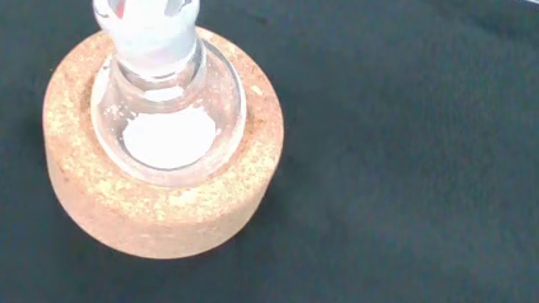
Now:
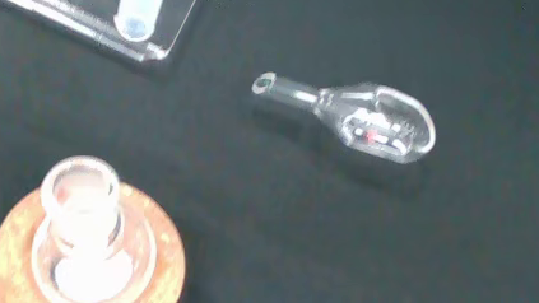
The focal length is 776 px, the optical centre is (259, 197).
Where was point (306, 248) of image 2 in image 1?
[431, 111]
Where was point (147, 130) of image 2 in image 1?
out of view
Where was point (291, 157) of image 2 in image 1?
[407, 3]
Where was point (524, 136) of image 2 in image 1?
out of view
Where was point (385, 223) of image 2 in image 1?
[530, 80]
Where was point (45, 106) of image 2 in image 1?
out of view
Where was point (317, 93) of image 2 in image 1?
out of view
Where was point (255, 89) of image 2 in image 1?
out of view
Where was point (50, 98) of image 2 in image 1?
out of view
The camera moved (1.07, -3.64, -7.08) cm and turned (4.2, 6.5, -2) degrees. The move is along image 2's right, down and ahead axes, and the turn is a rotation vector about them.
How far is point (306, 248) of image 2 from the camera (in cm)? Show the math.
Same point in image 1: (431, 111)
Lens distortion: small
With the camera's turn undone = (431, 111) rotated by (-4.2, -6.5, 2) degrees = (342, 174)
Shift in y = 174 − 248 = -74 px
Pixels from centre = 174 − 197 = -23 px
Depth = (focal length × move down − pixels from centre × move ahead) ÷ shift = (776 × (-3.64) − (-23) × (-7.08)) ÷ (-74) = (-2824.64 − 162.84) ÷ (-74) = -2987.48 ÷ (-74) = 40.4 cm
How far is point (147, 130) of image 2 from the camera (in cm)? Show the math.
Same point in image 1: out of view, so can't triangulate
Depth ≈ 40.2 cm
